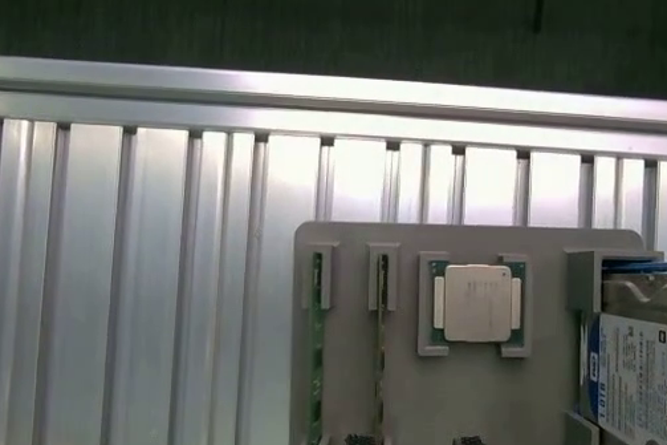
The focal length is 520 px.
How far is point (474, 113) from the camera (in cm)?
32.1
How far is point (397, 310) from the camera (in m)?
0.303
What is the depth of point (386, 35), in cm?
117.5
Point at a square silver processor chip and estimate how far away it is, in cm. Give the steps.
Pixel: (479, 290)
Edge pixels: (478, 266), (478, 342)
Apparent span = 342 - 266 = 76 px
Actual span ≈ 4.2 cm
Distance from the camera = focal length * actual span / apparent span = 520 * 4.2 / 76 = 28.7 cm
